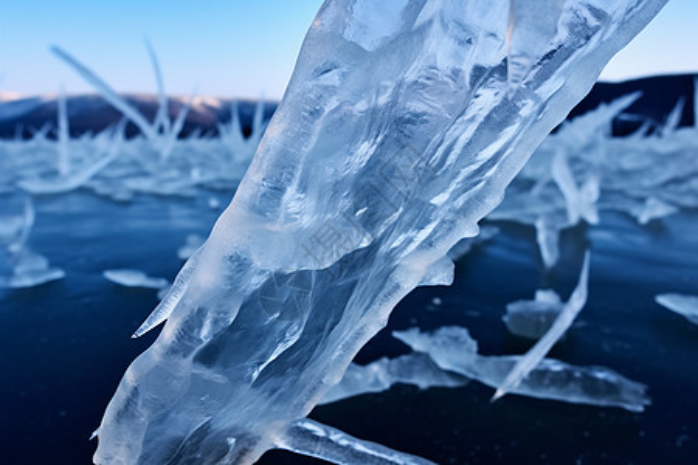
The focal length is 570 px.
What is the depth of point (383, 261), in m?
0.426
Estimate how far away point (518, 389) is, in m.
0.576
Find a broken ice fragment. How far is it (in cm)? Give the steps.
Position in the image: (539, 380)
Opposite edges: (393, 334), (647, 402)
Span in the image = √((647 − 393)² + (402 − 334)²) = 263 px
True span ≈ 27.0 cm
Depth = focal length × true span / span in the image = 570 × 27.0 / 263 = 58.5 cm
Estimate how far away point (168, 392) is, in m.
0.372
